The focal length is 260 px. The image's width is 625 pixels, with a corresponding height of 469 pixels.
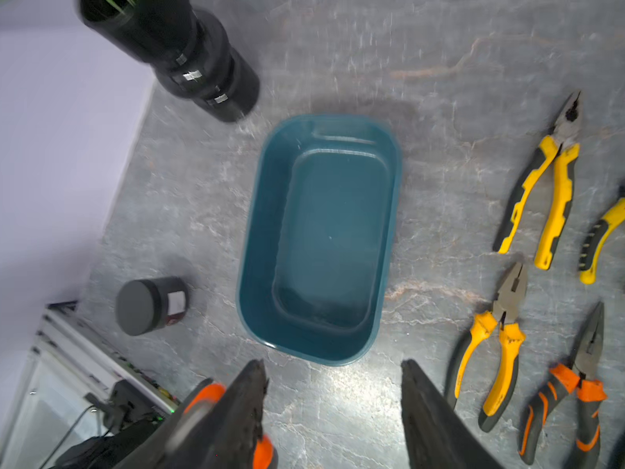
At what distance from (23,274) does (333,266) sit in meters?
0.528

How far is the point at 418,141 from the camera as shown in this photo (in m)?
0.314

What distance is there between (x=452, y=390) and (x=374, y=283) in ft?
0.426

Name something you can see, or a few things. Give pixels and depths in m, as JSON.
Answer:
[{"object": "storage box", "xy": [254, 243], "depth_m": 0.319}]

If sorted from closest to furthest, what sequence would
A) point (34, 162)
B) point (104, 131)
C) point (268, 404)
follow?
point (268, 404) → point (34, 162) → point (104, 131)

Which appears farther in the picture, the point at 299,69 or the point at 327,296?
the point at 299,69

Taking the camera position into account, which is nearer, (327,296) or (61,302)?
(327,296)

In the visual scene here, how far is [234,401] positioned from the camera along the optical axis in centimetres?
7.5

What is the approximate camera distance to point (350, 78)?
13.80 inches

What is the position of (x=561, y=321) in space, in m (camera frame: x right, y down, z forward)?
(0.256, 0.084, 0.256)

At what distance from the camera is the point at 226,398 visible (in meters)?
0.077

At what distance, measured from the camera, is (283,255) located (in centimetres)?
35.9

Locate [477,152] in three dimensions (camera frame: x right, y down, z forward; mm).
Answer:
(192, -89, 292)

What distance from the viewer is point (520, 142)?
10.94 inches

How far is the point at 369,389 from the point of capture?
31.5 cm

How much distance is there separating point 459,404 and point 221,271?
1.113ft

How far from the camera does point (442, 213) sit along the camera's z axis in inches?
11.81

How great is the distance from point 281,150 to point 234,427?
300mm
